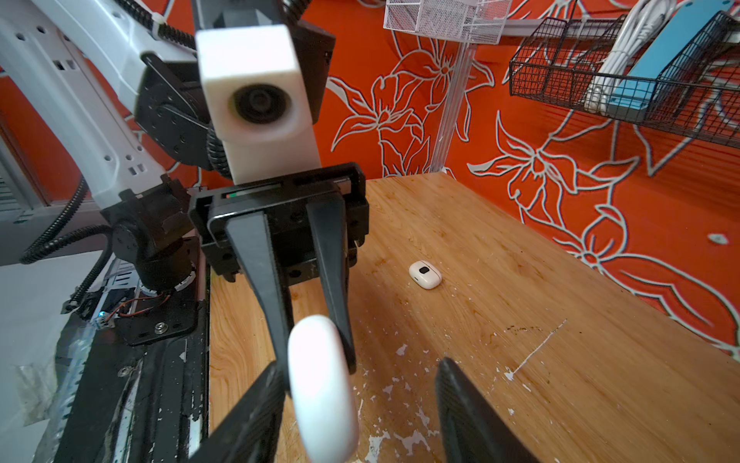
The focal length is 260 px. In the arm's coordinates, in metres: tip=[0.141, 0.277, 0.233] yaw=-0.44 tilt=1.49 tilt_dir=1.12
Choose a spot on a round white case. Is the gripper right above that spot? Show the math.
Round white case: pixel (320, 385)
Spot straight below the gripper: (357, 374)
Gap right in the image ≈ -0.014 m
Gap up in the image ≈ -0.004 m
Image right, in the arm's axes = (cos(yaw), sin(yaw)) = (cos(-0.44), sin(-0.44)) = (0.905, -0.426)
Image up, in the arm's axes = (-sin(yaw), cos(yaw)) = (0.426, 0.905)
Move = gap right * image right + gap up * image up = -0.014 * (0.905, -0.426) + (-0.004) * (0.426, 0.905) = (-0.014, 0.002) m
Target = tip + move = (0.141, 0.277) + (-0.014, 0.002) = (0.127, 0.279) m
Distance to move = sqrt((-0.014)^2 + 0.002^2) = 0.014 m
Lined up (within 0.02 m)? 0.014 < 0.02, so yes
